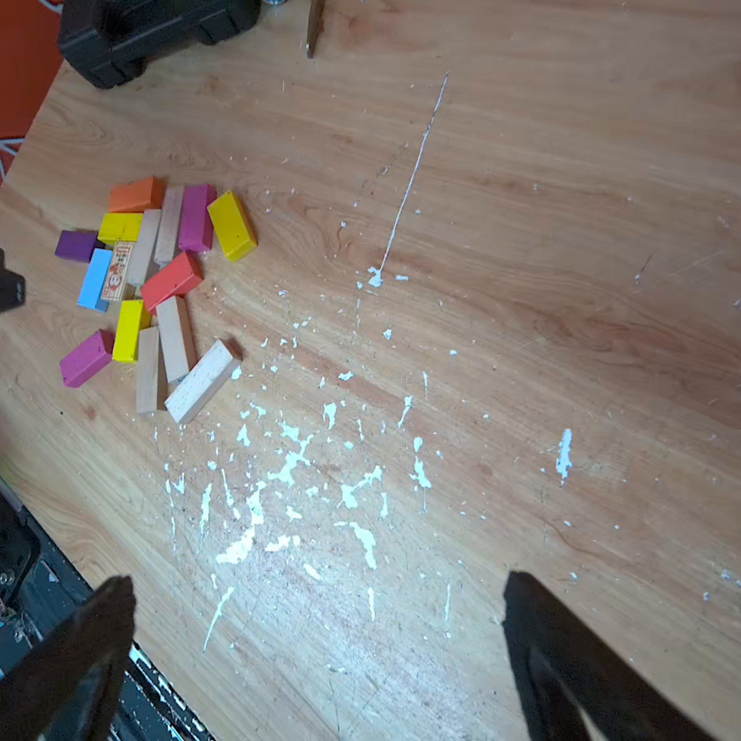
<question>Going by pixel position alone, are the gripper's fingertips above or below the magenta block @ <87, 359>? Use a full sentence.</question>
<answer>In the image, the gripper's fingertips are below the magenta block @ <87, 359>.</answer>
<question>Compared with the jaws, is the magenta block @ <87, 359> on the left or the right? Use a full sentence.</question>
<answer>Relative to the gripper, the magenta block @ <87, 359> is on the left.</answer>
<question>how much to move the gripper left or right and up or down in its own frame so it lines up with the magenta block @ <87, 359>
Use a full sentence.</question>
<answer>The in-plane displacement from the gripper axis to the magenta block @ <87, 359> amounts to 24 centimeters left and 10 centimeters down.</answer>
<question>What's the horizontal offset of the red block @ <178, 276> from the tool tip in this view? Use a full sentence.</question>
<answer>Laterally, the red block @ <178, 276> lies away from the gripper tips by 14 centimeters left.</answer>
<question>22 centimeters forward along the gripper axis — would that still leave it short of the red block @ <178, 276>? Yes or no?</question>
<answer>Yes</answer>
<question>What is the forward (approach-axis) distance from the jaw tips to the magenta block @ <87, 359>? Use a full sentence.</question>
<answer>Along where the gripper points, the separation between its tips and the magenta block @ <87, 359> is 31 centimeters.</answer>
